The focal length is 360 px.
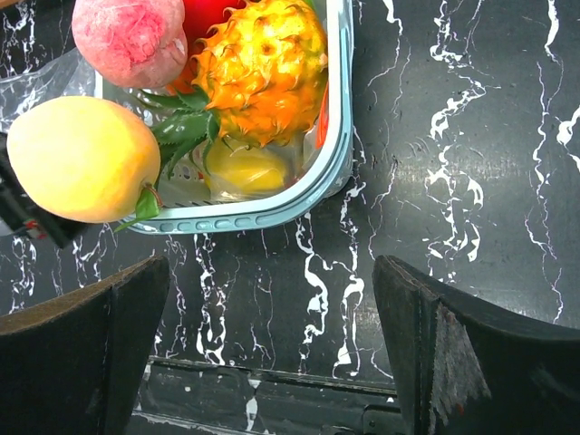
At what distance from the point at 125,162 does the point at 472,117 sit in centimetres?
30.9

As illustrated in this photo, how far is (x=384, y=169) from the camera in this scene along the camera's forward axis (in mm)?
367

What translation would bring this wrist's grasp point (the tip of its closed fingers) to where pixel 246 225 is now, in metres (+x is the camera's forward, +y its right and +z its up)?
(0.077, -0.020, 0.014)

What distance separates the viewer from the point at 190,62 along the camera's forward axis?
25.8 cm

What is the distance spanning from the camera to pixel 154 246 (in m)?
0.460

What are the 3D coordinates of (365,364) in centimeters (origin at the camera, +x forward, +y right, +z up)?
(36.9, 7.8, -15.0)

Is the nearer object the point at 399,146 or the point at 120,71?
the point at 120,71

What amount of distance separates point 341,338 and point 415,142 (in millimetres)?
217

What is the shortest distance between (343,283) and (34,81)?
54.9 cm

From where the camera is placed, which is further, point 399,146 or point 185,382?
point 185,382

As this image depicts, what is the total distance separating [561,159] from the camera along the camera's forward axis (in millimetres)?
315

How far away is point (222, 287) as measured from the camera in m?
0.426

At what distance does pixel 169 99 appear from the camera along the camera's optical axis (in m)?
0.267

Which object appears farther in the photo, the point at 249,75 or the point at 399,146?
the point at 399,146

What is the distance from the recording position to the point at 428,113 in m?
0.354

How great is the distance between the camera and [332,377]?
0.381 m

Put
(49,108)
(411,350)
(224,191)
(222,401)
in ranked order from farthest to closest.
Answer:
(222,401) → (224,191) → (49,108) → (411,350)

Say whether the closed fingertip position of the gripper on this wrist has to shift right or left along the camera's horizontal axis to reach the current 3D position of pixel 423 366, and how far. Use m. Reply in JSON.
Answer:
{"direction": "right", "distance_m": 0.045}

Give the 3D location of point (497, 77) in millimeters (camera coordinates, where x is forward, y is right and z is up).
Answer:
(333, 196, 136)

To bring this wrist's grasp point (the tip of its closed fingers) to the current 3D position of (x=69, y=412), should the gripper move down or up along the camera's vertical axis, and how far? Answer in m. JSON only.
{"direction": "down", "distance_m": 0.026}

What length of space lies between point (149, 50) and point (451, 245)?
0.302 m

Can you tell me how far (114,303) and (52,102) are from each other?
0.551 ft

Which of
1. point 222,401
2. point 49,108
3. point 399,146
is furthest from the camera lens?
point 222,401

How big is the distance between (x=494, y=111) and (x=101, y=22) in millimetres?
329

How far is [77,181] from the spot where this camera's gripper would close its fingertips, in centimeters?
12.7

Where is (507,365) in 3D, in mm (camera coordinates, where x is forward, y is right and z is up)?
(63, 39, -26)

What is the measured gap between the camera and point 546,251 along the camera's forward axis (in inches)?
12.52
